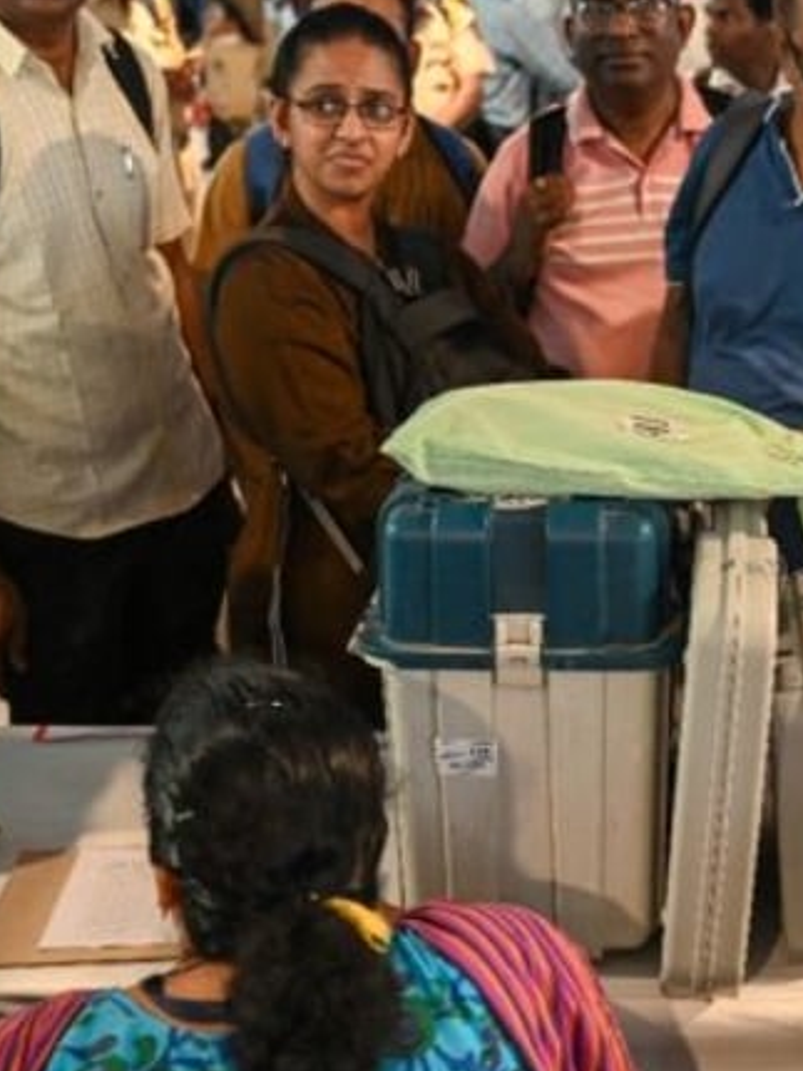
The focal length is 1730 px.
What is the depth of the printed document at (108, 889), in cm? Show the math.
Edge pixels: (38, 938), (178, 938)
True size: about 12.1 cm
Apparent size = 178 - 38 = 140 px
Depth = focal length * true size / apparent size = 1730 * 12.1 / 140 = 149.5 cm
